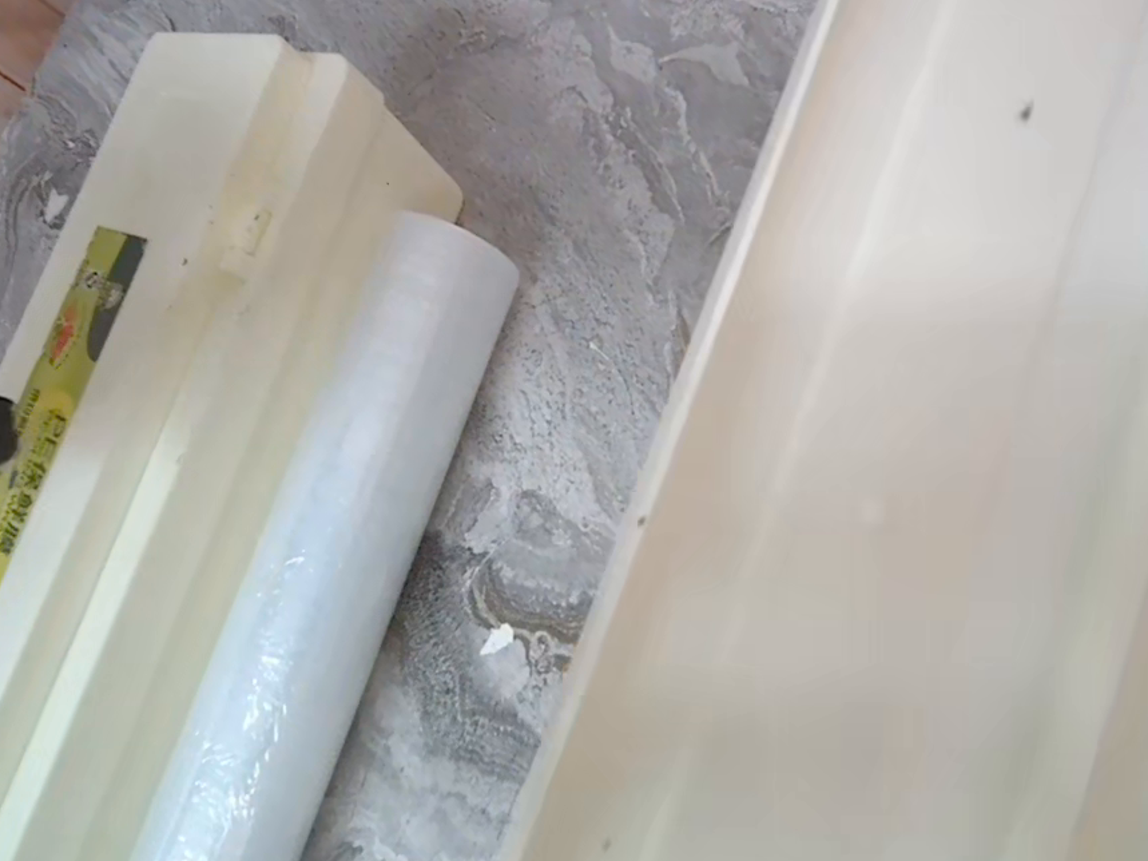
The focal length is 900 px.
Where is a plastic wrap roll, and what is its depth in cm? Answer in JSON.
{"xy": [293, 658], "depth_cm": 26.8}
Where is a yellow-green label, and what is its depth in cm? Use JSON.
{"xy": [60, 375], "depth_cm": 28.7}
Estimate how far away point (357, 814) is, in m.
0.293
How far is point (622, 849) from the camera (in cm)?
15.8
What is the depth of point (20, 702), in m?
0.257
